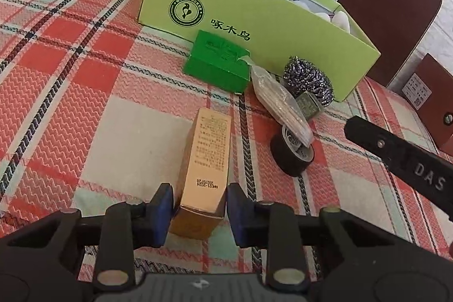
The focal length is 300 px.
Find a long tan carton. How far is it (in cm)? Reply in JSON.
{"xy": [207, 167], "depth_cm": 15.0}
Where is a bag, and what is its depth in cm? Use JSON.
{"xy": [279, 98], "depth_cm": 25.9}
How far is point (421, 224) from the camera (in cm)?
25.7
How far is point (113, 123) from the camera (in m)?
0.201
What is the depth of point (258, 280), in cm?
6.0
